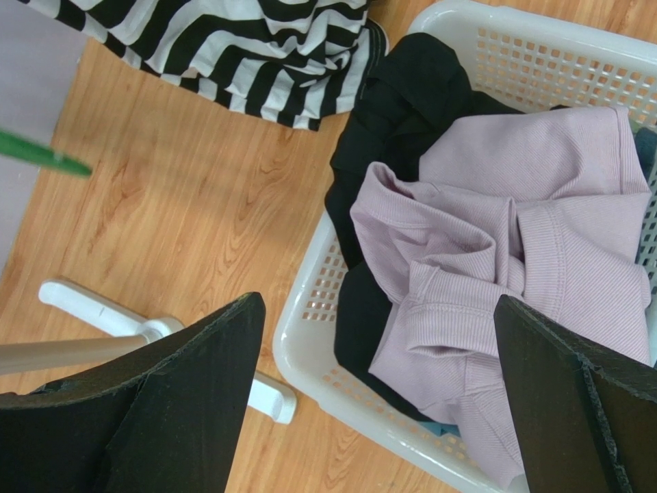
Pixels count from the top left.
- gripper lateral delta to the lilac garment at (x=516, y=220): right by 8.5 cm
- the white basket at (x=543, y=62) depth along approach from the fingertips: 26.9 cm
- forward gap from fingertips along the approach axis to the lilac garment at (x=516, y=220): 11.4 cm
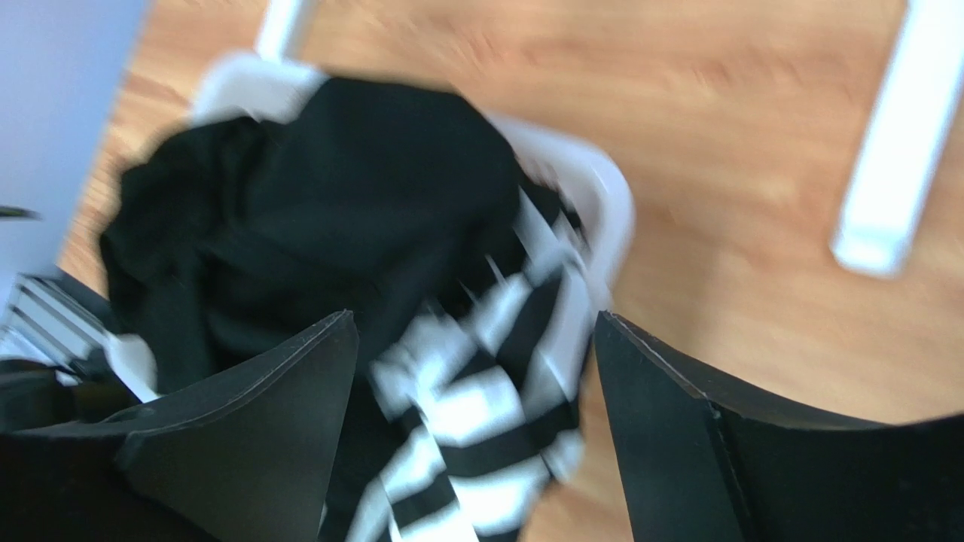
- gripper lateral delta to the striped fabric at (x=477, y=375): right by 0.1 cm
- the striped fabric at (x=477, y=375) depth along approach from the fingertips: 1.7 cm
